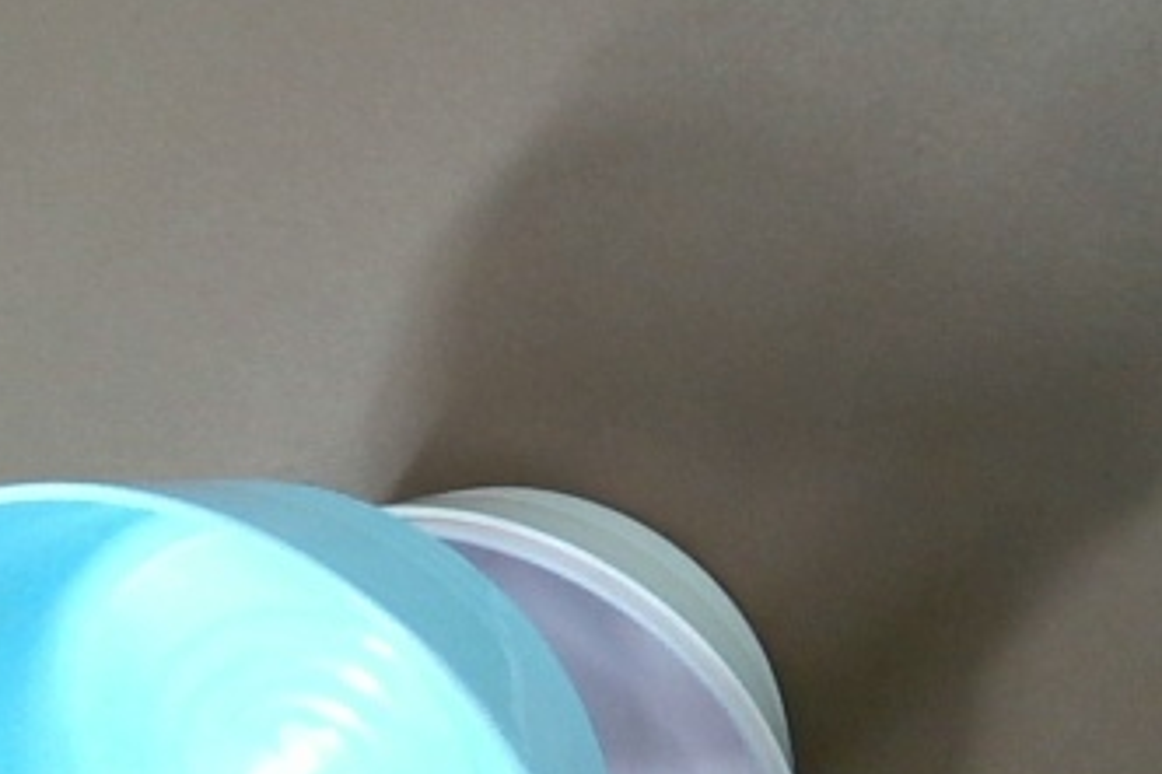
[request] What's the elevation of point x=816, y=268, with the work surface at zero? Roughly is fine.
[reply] It's 0 millimeters up.
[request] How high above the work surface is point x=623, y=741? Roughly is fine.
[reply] Its height is 17 millimeters.
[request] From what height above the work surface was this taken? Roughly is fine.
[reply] The camera is at 218 millimeters.
